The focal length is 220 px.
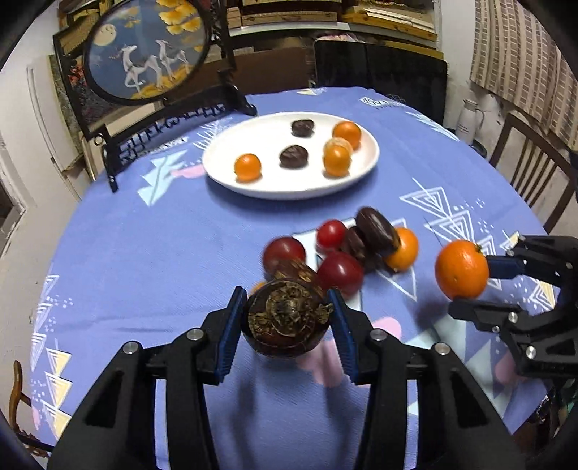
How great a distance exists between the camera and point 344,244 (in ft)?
0.608

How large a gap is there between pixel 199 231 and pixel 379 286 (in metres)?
0.202

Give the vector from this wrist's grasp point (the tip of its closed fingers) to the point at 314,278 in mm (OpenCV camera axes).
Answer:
(19, -7, 17)

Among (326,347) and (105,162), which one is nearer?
(326,347)

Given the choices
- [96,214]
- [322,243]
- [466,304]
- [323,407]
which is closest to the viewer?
[466,304]

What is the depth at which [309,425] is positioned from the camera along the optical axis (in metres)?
0.114

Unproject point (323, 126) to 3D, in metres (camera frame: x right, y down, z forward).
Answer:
(0.068, -0.203, 0.365)

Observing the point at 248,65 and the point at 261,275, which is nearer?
the point at 261,275

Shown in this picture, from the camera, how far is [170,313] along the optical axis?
180 mm

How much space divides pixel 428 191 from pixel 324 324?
0.854ft

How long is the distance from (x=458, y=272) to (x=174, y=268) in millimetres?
250

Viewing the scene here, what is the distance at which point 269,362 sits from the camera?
15.0cm

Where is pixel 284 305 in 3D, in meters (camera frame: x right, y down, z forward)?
(-0.001, 0.030, 0.096)

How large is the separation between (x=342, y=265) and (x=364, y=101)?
0.514 m

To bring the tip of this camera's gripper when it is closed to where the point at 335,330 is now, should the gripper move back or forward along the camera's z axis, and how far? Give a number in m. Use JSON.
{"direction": "back", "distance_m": 0.033}

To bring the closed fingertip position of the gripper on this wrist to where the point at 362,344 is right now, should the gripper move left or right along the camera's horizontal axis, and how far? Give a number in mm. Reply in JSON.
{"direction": "right", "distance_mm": 30}

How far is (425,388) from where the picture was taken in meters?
0.054

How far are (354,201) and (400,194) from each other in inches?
2.69

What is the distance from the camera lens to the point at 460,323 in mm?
143

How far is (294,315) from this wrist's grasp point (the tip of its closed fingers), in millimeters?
37

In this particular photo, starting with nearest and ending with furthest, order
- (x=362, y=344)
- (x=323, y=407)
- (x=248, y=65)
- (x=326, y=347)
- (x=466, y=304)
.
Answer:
(x=362, y=344)
(x=466, y=304)
(x=323, y=407)
(x=326, y=347)
(x=248, y=65)

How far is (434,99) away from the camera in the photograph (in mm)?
1072

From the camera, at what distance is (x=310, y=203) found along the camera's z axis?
25.9cm

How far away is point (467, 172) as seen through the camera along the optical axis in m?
0.279

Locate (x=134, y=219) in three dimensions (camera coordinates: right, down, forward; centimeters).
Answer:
(-22.8, -2.7, 27.6)

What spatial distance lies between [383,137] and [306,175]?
20.2cm
